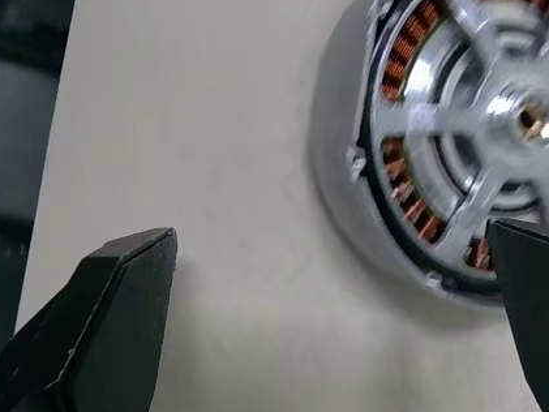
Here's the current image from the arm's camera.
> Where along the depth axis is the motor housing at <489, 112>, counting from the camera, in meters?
The camera is 0.120 m from the motor housing at <489, 112>.
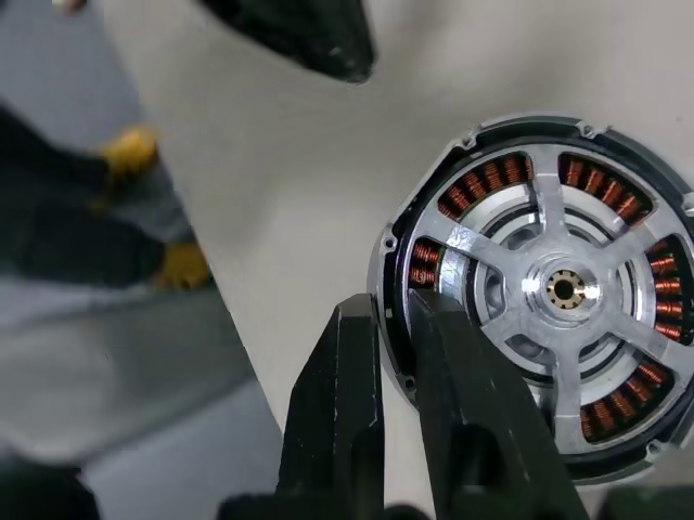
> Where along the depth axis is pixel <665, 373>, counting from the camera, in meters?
The camera is 0.092 m from pixel <665, 373>.
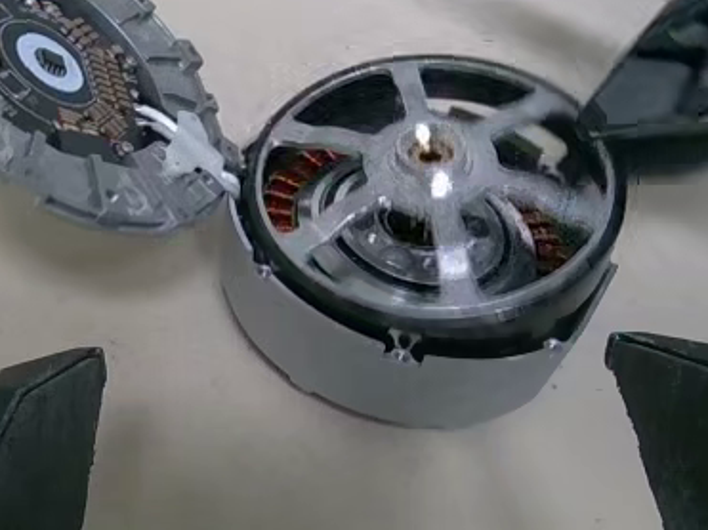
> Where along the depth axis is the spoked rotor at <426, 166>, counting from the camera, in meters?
The camera is 0.158 m from the spoked rotor at <426, 166>.
